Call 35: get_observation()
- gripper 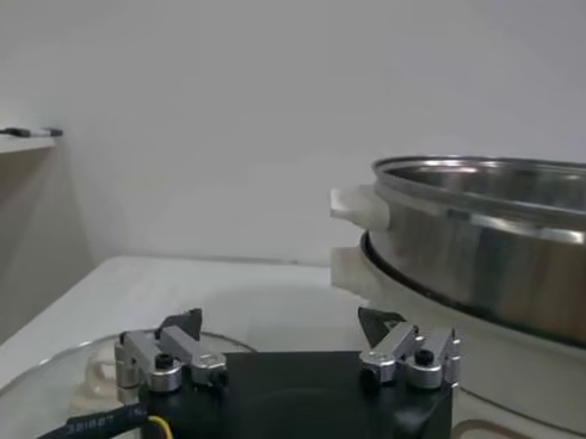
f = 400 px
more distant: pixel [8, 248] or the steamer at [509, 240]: Pixel [8, 248].
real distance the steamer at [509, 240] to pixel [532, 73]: 525 millimetres.
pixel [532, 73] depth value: 634 millimetres.
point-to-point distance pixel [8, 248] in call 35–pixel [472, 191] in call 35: 813 millimetres.
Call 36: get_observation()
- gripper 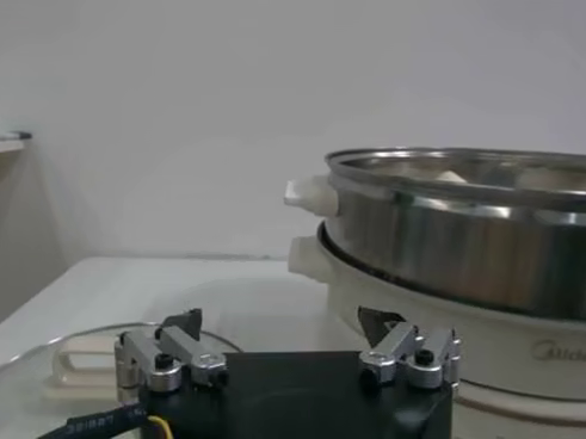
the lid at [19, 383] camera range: 373 millimetres.
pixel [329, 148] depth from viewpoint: 689 millimetres.
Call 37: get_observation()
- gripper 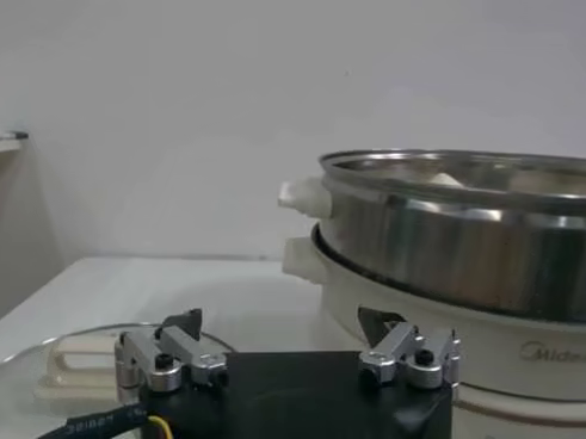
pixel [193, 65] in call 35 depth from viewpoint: 640 millimetres.
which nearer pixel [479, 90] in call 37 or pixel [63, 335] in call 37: Pixel [63, 335] in call 37.
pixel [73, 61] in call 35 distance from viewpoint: 641 millimetres.
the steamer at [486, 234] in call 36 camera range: 240 millimetres.
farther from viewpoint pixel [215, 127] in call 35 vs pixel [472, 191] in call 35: Pixel [215, 127] in call 35.
